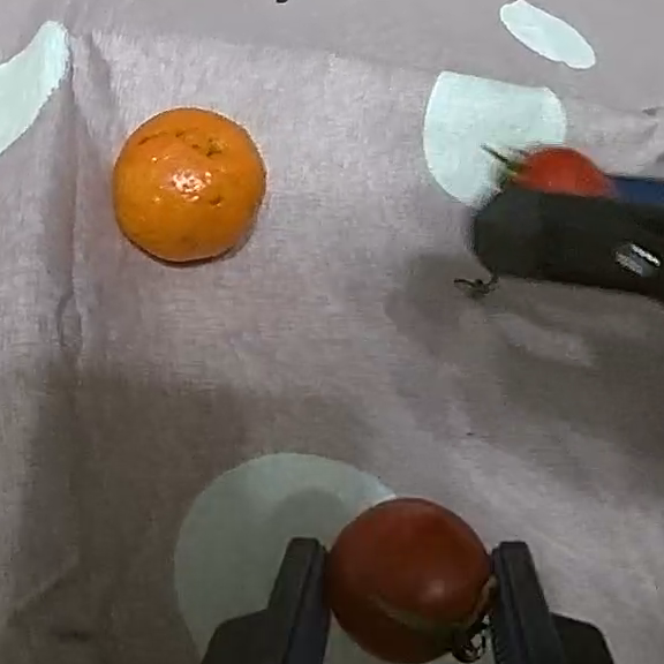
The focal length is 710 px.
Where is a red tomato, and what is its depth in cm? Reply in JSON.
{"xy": [405, 575], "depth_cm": 10.5}
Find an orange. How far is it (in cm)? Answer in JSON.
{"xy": [187, 174], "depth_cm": 16.9}
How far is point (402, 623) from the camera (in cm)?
10.5
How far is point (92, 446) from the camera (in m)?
0.137
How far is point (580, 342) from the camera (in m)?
0.237
